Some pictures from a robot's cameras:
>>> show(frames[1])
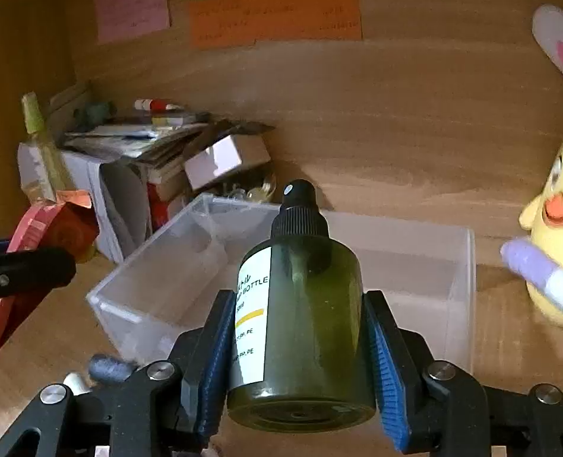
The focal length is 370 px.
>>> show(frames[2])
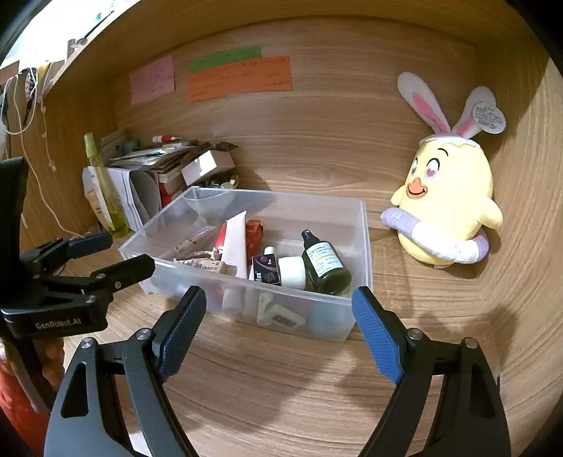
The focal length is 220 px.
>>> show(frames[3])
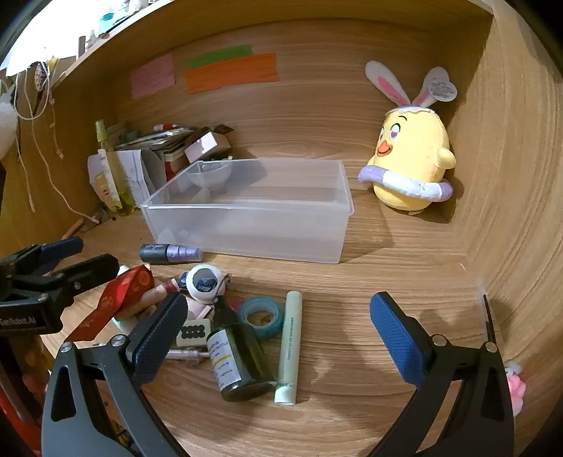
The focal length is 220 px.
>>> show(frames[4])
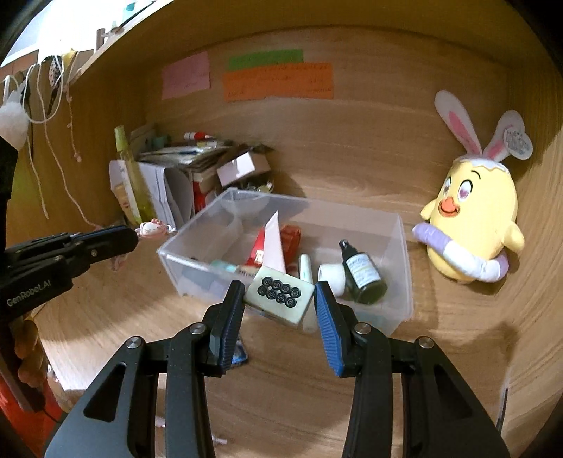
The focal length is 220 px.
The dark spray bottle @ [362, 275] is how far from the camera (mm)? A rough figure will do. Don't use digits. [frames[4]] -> Two hundred twenty millimetres.
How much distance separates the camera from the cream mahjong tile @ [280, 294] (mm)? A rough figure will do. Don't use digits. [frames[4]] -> One hundred fourteen millimetres.
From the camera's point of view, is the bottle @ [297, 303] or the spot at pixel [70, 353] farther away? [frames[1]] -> The spot at pixel [70, 353].
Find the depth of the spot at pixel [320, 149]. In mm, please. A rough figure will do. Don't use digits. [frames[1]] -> Four hundred six millimetres.
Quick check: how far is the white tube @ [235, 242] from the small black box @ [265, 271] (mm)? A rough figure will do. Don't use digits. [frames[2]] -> Sixty millimetres.
